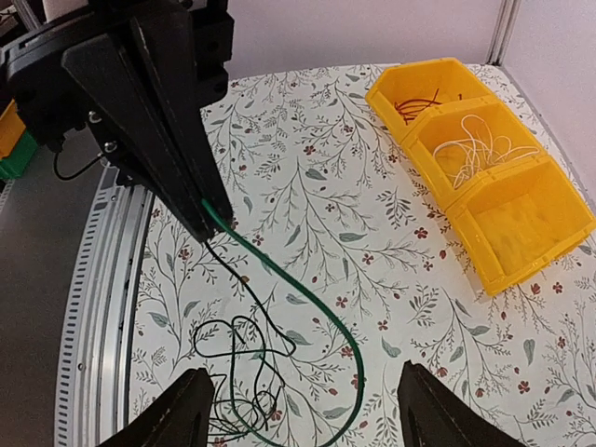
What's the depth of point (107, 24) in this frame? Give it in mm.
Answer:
about 81 mm
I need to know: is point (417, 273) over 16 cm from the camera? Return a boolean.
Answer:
true
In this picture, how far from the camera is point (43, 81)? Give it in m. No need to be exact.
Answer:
about 0.08 m
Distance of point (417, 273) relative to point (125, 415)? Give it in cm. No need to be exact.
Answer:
about 40 cm
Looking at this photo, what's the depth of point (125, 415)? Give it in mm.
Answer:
about 299 mm
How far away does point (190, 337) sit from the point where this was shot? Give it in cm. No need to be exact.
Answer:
about 35 cm
